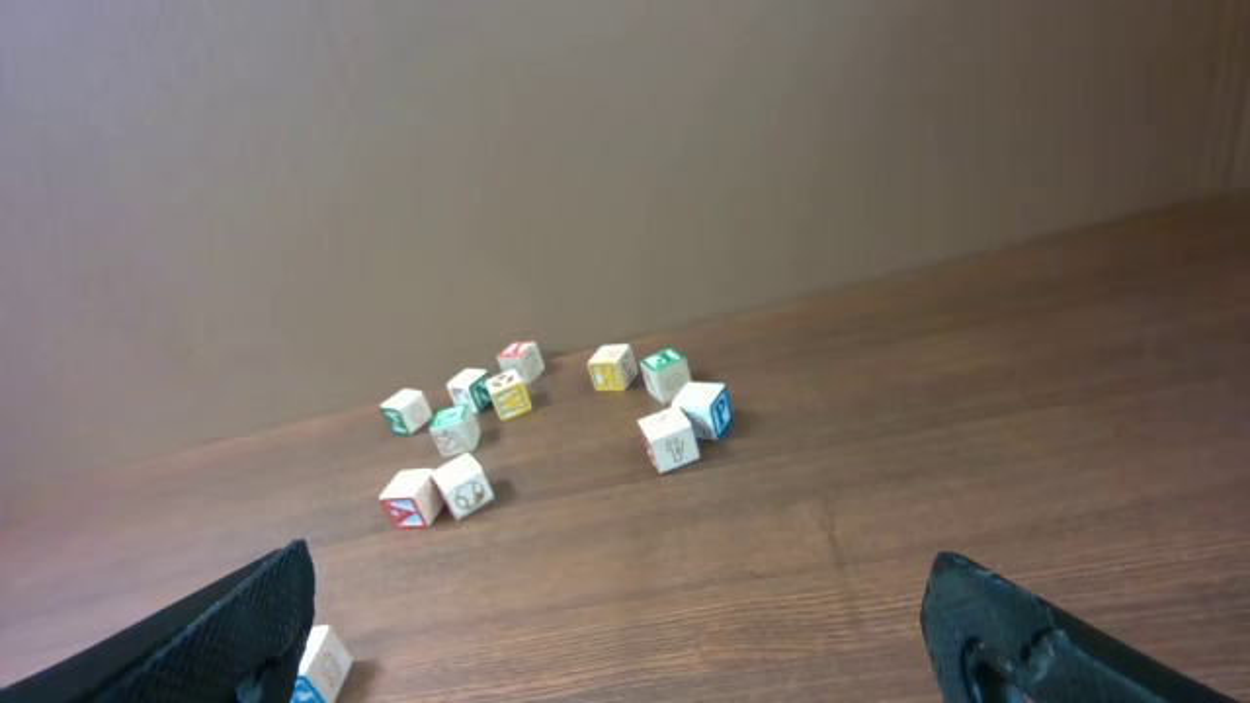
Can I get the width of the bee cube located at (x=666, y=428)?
3.1 centimetres
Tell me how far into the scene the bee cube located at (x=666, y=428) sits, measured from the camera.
42.4 centimetres
